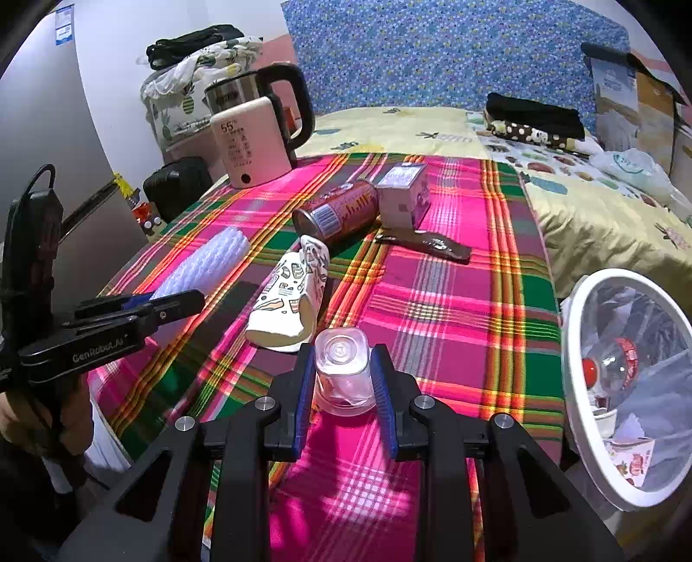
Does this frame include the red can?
yes
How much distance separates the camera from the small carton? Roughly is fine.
0.24 m
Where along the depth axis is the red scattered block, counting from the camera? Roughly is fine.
I don't see any red scattered block in this image.
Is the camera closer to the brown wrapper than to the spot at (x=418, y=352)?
no
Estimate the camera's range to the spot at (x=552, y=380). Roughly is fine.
0.13 m
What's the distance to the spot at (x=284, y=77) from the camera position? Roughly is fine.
0.35 m
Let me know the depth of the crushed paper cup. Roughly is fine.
0.20 m
